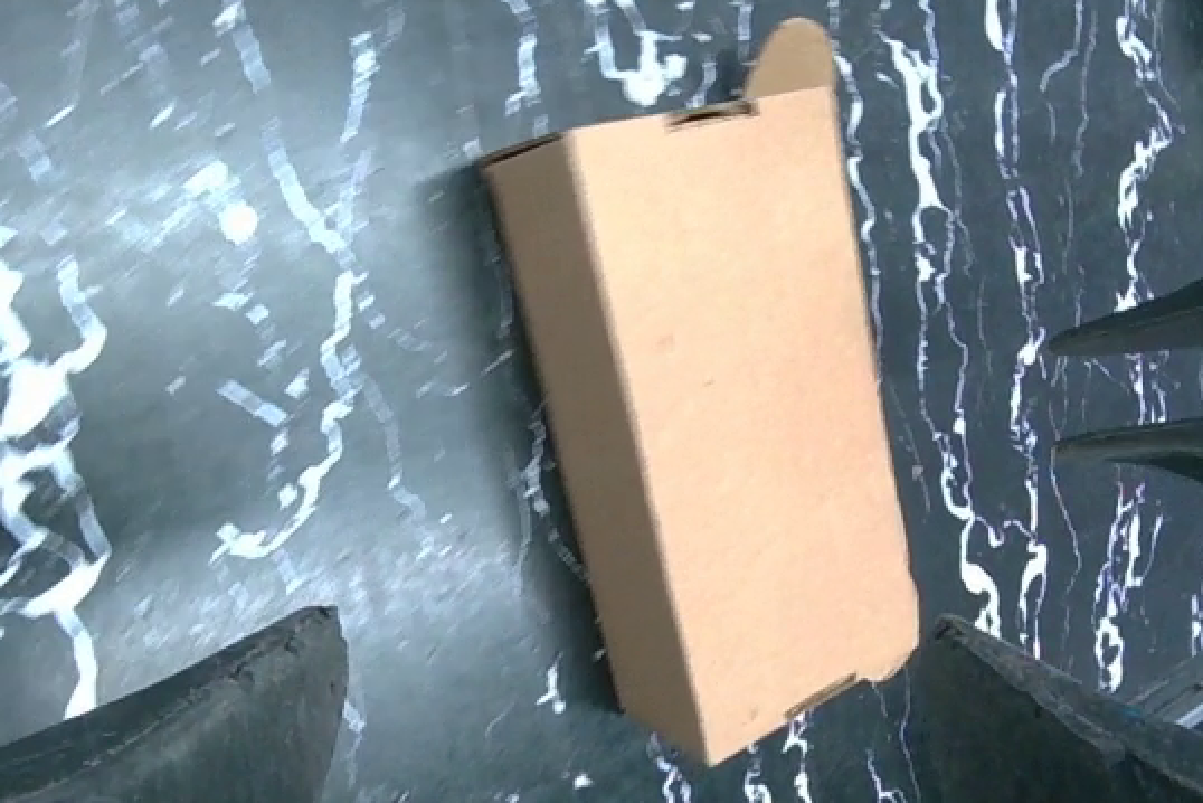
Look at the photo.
Measured across, the cardboard comes to one hundred one millimetres.
The span of the cardboard along its longest direction is one hundred seventy-seven millimetres.
